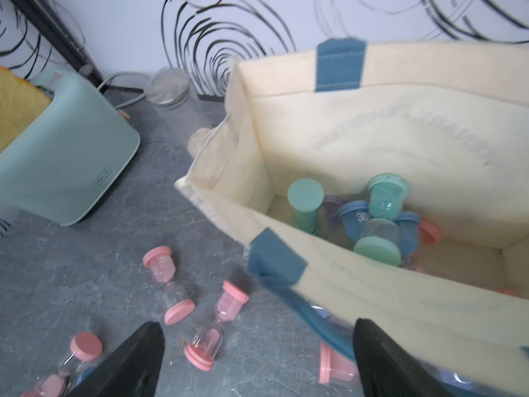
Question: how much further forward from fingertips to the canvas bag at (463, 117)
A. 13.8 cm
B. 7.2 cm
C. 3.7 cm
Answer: A

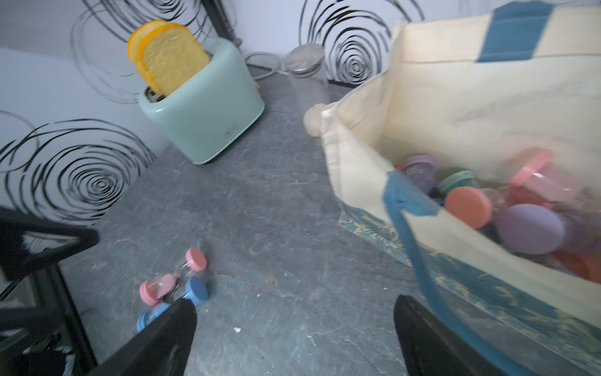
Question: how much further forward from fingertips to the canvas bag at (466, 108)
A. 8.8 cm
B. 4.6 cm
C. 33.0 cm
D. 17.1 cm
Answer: D

